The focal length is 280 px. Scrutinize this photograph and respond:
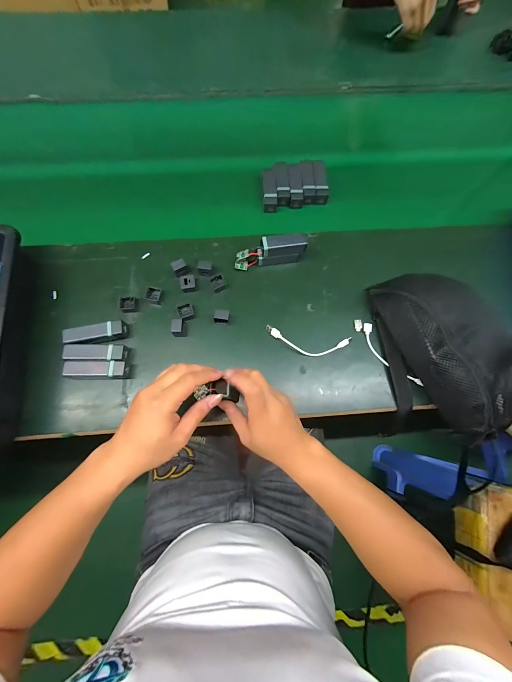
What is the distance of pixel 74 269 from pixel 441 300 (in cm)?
61.6

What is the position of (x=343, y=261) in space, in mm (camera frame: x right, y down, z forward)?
(160, -144, 501)

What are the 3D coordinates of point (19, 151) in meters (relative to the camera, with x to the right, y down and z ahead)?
(-0.777, -0.623, 0.904)

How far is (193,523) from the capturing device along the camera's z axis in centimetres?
46.7

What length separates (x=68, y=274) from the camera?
1.603ft

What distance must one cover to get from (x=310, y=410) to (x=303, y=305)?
180 mm

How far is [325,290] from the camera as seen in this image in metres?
0.492

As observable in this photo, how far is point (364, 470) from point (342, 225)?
3.087 feet

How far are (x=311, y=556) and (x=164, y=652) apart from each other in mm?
314

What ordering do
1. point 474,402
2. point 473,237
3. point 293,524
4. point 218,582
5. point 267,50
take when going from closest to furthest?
point 218,582 → point 474,402 → point 293,524 → point 473,237 → point 267,50

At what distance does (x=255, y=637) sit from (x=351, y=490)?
187mm

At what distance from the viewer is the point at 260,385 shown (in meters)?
0.344

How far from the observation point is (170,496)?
508 mm

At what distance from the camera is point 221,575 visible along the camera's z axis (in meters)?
0.342

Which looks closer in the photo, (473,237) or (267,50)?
(473,237)

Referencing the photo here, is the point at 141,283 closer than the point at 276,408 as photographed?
No

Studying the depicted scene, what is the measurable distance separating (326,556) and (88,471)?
445 millimetres

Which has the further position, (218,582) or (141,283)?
(141,283)

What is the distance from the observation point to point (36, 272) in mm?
451

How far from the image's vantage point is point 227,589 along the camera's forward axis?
32.7 cm

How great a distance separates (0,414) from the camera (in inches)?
14.53

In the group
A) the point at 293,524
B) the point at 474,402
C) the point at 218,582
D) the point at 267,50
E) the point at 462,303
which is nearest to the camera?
the point at 218,582

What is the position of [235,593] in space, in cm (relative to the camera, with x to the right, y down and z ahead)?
(-2.4, 29.7, 32.3)
